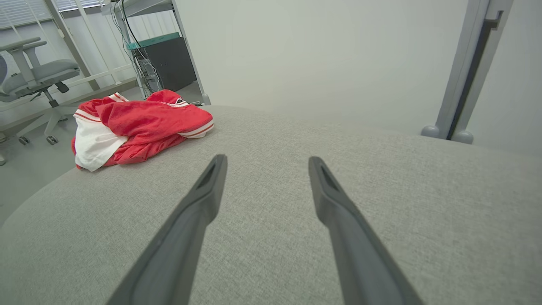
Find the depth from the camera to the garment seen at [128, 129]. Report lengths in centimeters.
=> 35.6
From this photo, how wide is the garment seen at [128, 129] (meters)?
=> 0.104
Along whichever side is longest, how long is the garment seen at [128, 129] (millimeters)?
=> 239
